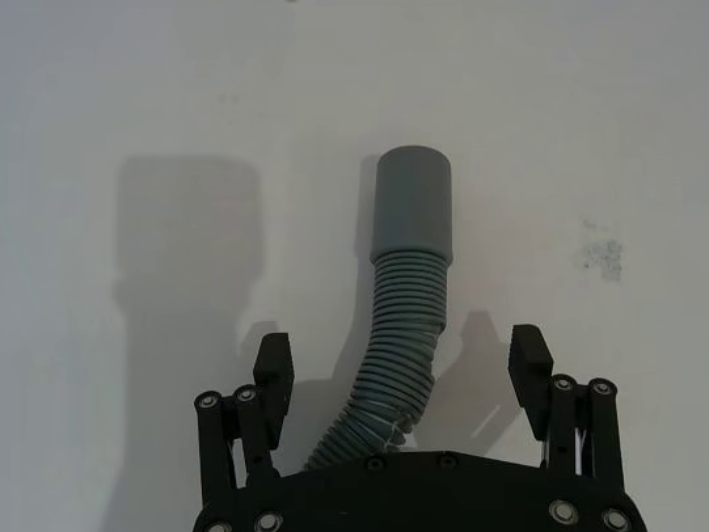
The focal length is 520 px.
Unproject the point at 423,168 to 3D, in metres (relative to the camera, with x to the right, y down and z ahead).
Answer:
(0.023, -0.032, 0.170)

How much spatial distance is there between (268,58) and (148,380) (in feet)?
0.415

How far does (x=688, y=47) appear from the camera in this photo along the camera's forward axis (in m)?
0.213

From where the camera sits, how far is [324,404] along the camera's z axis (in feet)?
0.546

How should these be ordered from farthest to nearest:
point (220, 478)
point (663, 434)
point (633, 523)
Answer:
point (663, 434)
point (220, 478)
point (633, 523)

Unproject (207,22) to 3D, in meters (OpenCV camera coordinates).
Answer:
(-0.058, -0.096, 0.207)

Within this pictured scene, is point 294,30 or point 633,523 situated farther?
point 294,30

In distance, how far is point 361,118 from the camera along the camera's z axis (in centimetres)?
19.6

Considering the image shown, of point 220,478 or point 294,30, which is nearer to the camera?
point 220,478

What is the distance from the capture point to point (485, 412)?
6.53 inches

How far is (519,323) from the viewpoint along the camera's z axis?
174 mm

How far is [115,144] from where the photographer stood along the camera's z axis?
188mm

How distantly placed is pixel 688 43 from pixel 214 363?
23.2cm

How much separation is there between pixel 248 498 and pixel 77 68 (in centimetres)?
17.4

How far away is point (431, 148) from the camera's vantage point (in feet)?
0.572

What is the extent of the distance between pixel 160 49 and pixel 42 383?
0.128 metres

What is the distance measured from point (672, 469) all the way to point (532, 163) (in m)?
0.117

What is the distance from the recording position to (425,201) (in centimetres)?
16.5

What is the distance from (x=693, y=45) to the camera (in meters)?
0.214

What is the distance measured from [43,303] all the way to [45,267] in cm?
1.2

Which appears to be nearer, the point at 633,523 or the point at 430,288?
the point at 633,523

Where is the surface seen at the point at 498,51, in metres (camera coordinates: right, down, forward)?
(0.058, -0.086, 0.206)

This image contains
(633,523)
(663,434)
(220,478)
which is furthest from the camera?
(663,434)
